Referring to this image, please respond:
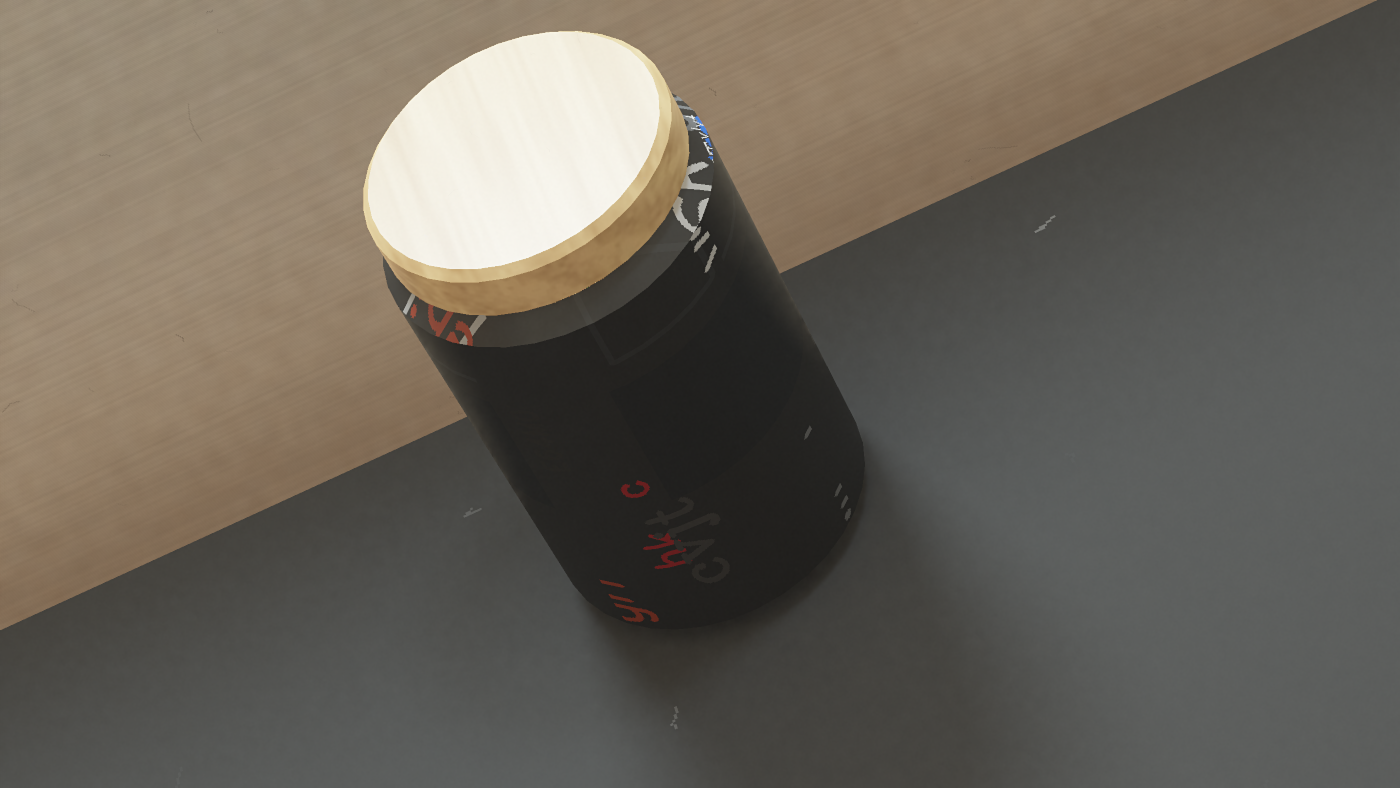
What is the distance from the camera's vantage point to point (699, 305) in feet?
2.73

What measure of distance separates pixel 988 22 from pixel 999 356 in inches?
6.35

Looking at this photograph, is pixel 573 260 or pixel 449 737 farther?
pixel 449 737

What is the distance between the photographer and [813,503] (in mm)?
885

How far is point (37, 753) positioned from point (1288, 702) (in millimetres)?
314

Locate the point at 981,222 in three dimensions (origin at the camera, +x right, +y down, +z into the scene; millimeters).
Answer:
(69, -42, 952)

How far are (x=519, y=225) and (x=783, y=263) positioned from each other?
0.954 ft

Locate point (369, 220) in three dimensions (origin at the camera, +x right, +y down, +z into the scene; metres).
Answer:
(-0.071, -0.037, 0.832)

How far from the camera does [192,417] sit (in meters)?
1.08

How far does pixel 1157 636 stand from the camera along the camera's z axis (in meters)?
0.85

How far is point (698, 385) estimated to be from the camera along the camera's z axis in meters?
0.84

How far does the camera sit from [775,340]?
859 millimetres

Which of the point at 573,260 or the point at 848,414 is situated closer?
the point at 573,260

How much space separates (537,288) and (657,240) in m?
0.03

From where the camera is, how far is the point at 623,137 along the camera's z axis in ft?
2.69

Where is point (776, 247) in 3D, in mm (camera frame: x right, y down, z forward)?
(22, -41, 1093)

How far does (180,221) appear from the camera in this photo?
3.382ft

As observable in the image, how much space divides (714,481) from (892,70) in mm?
231

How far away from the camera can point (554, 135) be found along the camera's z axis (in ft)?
2.71

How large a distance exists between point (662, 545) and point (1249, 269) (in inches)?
6.21
